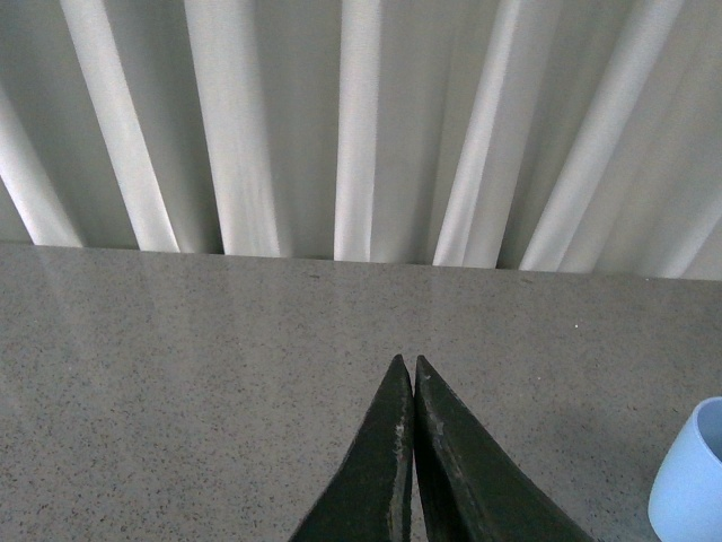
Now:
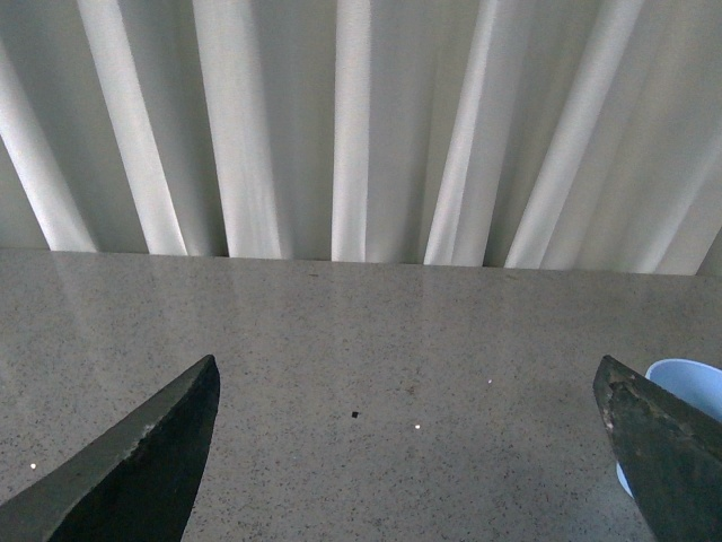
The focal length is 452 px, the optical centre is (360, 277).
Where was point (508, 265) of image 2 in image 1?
[523, 267]
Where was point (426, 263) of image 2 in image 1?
[436, 264]
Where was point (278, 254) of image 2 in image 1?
[276, 252]
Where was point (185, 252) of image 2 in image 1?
[177, 248]
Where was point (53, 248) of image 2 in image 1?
[36, 243]
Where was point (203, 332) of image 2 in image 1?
[194, 341]
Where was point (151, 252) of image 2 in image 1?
[141, 248]
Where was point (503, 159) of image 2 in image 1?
[523, 154]
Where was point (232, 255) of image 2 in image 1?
[228, 252]
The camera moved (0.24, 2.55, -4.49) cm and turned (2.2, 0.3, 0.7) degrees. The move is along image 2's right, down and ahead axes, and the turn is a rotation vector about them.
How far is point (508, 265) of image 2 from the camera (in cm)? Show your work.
Match in image 1: (523, 267)
Lens distortion: small
Without the rotation = (523, 267) rotated by (-2.2, -0.3, -0.7) degrees = (520, 282)
Parallax in y = 282 − 265 = 17 px
Pixels from centre = 282 − 277 = 5 px
Depth = (focal length × move down − pixels from centre × move ahead) ÷ parallax = (452 × 2.55 − 5 × (-4.49)) ÷ 17 = (1152.6 − (-22.45)) ÷ 17 = 1175.05 ÷ 17 = 69.1 cm
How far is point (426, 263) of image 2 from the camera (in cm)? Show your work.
Match in image 1: (436, 264)
Lens distortion: small
Without the rotation = (436, 264) rotated by (-2.2, -0.3, -0.7) degrees = (433, 280)
Parallax in y = 280 − 263 = 17 px
Pixels from centre = 280 − 277 = 3 px
Depth = (focal length × move down − pixels from centre × move ahead) ÷ parallax = (452 × 2.55 − 3 × (-4.49)) ÷ 17 = (1152.6 − (-13.47)) ÷ 17 = 1166.07 ÷ 17 = 68.6 cm
